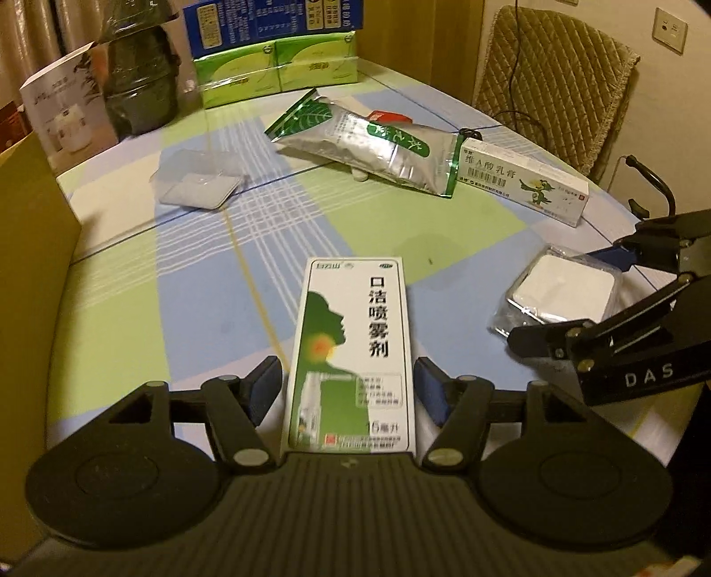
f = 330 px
(1) Tell me the distance from the viewpoint to the long white ointment box at (525, 184).
A: 25.5 centimetres
B: 13.1 centimetres
Solution: A: 25.5 centimetres
(2) Between the silver-green foil pouch at (378, 147) and the spot at (556, 48), what's the distance?
A: 43.1 centimetres
B: 26.8 centimetres
C: 111.3 centimetres
D: 69.2 centimetres
Solution: D: 69.2 centimetres
(3) How far does the dark bottle at (137, 75) sit from the spot at (248, 84)?
A: 17.9 centimetres
B: 26.5 centimetres
Solution: A: 17.9 centimetres
(4) which is deeper the green-and-white spray box at (353, 355) or the dark bottle at (137, 75)
A: the green-and-white spray box
B: the dark bottle
Solution: B: the dark bottle
(5) please estimate depth for the spot at (338, 295)
A: 26.0 centimetres
B: 16.6 centimetres
Solution: B: 16.6 centimetres
(6) distance from camera to the silver-green foil pouch at (378, 147)?
A: 45.7 centimetres
B: 27.9 centimetres
Solution: B: 27.9 centimetres
(7) Judge whether the spot at (189, 133) lies more than 80 centimetres away from the camera.
A: Yes
B: No
Solution: B: No
(8) Checking: how far is the spot at (248, 84) from my camera right now?
A: 21.9 centimetres
B: 43.7 centimetres
C: 87.2 centimetres
Solution: B: 43.7 centimetres
